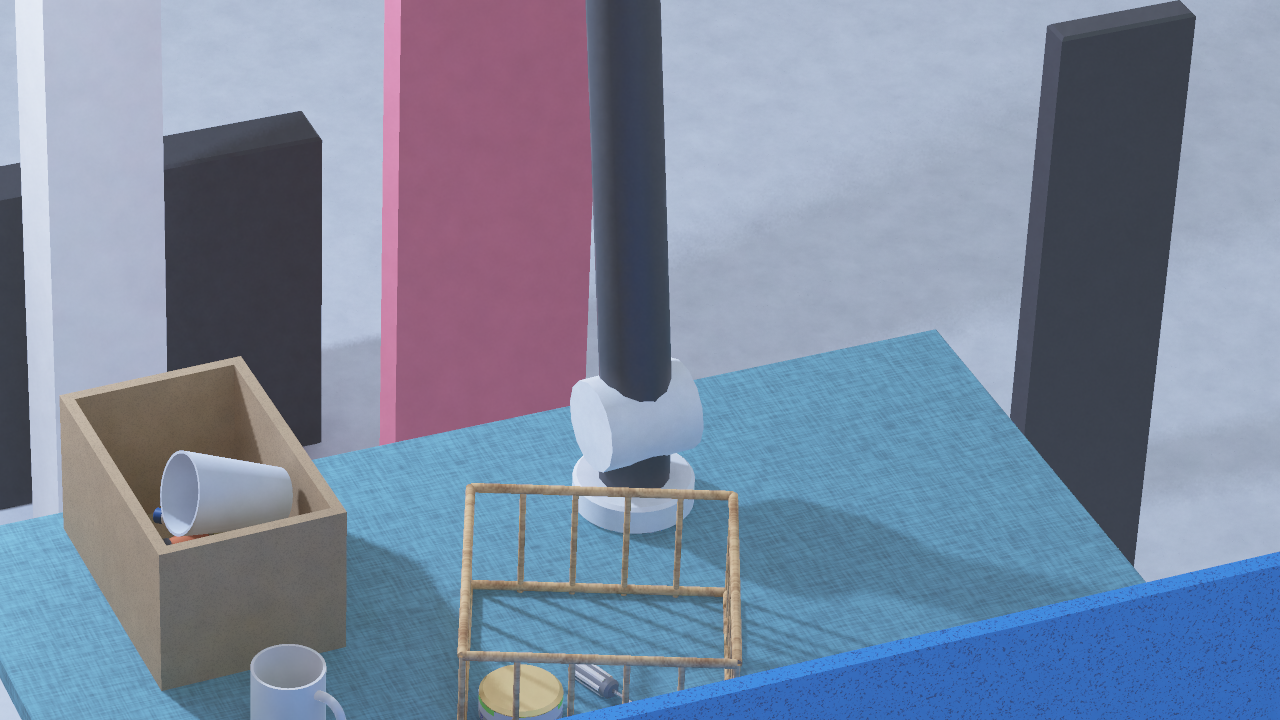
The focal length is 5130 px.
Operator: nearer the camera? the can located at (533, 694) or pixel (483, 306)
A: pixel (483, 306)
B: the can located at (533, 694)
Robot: B
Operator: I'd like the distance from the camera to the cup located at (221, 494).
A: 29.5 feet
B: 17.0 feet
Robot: B
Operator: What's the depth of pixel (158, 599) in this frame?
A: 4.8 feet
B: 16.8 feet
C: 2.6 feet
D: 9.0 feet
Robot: B
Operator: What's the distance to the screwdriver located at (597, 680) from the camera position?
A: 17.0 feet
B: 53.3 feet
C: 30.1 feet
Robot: A
